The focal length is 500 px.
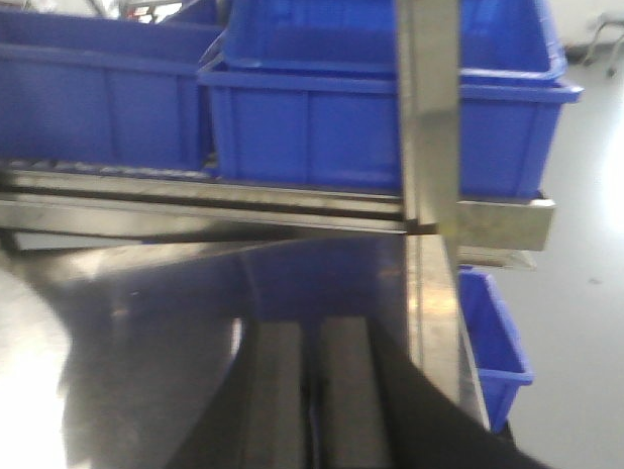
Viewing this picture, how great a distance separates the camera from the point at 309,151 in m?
0.663

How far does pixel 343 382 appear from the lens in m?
0.095

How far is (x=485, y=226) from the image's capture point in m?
0.653

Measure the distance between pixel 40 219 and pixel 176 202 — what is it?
178 mm

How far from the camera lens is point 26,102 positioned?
0.705m

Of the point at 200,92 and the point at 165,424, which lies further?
the point at 200,92

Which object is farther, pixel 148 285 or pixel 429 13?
pixel 148 285

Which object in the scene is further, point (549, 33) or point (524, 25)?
point (524, 25)

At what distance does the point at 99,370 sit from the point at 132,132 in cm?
38.7

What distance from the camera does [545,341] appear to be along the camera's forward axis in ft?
4.705

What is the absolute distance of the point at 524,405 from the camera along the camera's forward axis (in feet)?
4.113

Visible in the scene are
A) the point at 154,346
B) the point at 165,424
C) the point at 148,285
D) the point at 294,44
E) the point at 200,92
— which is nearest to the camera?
the point at 165,424

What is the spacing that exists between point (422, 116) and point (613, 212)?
5.844 ft

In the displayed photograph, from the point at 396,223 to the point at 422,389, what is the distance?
1.851ft

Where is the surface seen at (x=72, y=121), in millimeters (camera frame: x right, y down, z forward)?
(-345, -162, 719)

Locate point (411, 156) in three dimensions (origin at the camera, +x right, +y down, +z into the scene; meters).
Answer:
(0.115, -0.091, 0.575)

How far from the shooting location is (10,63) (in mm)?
676

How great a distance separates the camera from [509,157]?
24.84 inches

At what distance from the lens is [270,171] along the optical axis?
685mm

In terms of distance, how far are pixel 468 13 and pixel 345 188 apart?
0.411 m

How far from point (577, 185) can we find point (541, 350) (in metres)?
1.109

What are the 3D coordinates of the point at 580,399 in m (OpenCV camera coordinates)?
(0.656, 0.404, 1.252)

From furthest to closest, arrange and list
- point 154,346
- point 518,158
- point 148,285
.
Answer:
point 518,158
point 148,285
point 154,346
